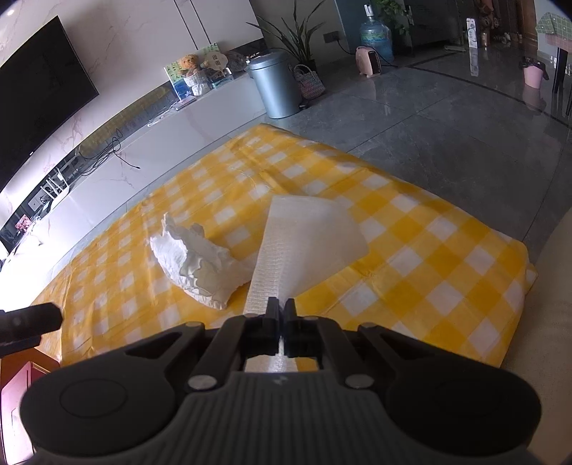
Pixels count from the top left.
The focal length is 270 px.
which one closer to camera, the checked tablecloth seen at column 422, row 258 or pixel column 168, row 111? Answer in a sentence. Weighing the checked tablecloth seen at column 422, row 258 against pixel column 168, row 111 for camera distance, the nearer is the checked tablecloth seen at column 422, row 258.
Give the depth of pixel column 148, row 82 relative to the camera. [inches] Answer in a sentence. Pixel column 148, row 82 has a depth from the camera of 54 inches.
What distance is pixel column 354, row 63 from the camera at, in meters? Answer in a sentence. In this image, the depth of pixel column 354, row 63 is roughly 1.95 meters.
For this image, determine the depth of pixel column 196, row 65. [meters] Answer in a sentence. Measured from the camera, pixel column 196, row 65 is 1.38 meters away.
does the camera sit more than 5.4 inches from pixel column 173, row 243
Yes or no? yes
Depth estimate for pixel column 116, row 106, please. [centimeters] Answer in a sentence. Seen from the camera, pixel column 116, row 106 lies at a depth of 134 centimeters.
